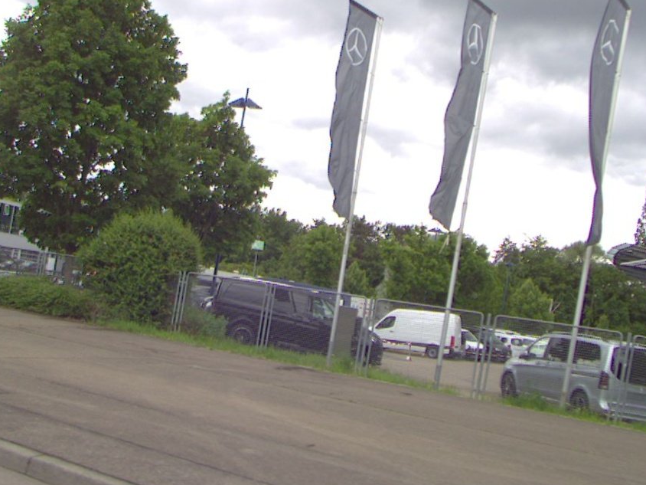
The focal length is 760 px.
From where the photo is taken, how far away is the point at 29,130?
20.7 m

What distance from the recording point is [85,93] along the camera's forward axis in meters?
21.2

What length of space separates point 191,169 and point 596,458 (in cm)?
2012

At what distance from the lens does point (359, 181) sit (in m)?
17.5

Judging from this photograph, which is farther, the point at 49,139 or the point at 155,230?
the point at 49,139

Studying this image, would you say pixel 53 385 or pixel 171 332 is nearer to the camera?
pixel 53 385

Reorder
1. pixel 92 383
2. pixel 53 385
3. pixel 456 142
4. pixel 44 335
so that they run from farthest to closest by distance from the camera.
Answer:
pixel 456 142, pixel 44 335, pixel 92 383, pixel 53 385

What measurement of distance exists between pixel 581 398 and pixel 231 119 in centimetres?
1731

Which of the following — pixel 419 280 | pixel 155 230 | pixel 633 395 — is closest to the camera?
pixel 633 395

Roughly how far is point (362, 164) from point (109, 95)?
8.13 m

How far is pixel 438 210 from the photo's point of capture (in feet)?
49.5

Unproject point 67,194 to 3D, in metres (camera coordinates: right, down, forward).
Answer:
(-7.74, -1.41, 22.35)

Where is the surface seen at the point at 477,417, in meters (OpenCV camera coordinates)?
(2.28, 2.52, 11.40)

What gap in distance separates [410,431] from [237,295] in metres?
9.54

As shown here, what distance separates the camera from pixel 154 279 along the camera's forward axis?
730 inches

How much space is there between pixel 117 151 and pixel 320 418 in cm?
1439

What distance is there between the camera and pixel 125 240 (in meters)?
19.0

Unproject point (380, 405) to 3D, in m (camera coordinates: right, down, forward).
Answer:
(0.82, 2.32, 11.15)

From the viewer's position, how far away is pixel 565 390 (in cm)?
1483

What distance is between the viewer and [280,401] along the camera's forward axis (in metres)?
9.76

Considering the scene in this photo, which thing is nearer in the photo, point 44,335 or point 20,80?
point 44,335

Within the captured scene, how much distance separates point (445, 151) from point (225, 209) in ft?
46.8

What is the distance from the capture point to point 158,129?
80.5ft
